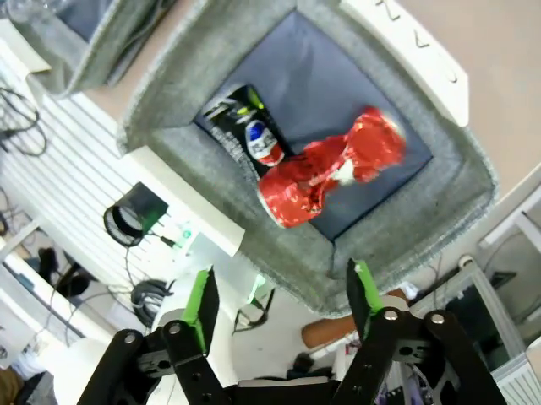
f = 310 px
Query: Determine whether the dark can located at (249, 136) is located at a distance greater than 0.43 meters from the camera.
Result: No.
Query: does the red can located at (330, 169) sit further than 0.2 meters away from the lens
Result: Yes.
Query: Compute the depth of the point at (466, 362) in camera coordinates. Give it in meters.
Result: Approximately 0.073 meters.
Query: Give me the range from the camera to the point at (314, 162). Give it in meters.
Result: Approximately 0.259 meters.
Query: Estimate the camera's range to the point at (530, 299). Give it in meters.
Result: Approximately 1.376 meters.
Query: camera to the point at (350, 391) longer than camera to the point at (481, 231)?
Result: No.
